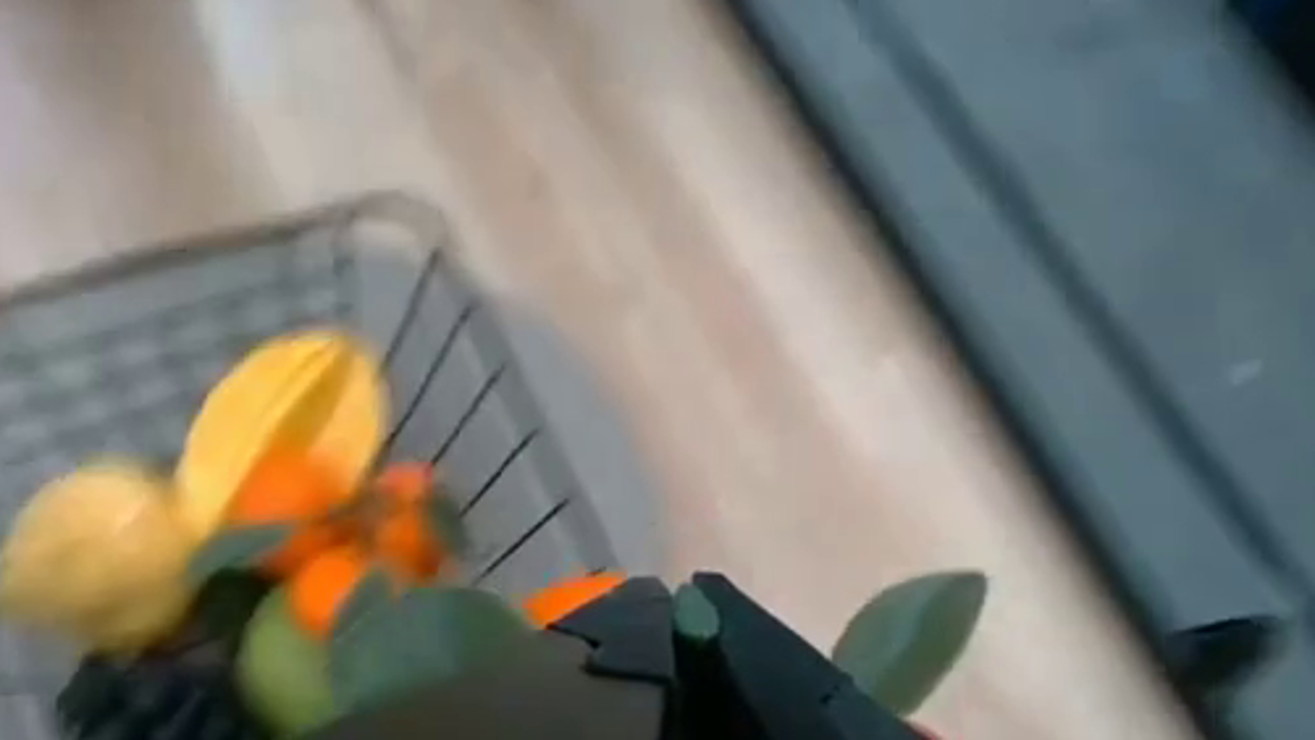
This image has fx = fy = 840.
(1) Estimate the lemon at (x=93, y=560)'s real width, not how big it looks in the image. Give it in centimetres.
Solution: Around 6.6 cm
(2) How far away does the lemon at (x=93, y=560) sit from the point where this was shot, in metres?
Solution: Around 0.309 m
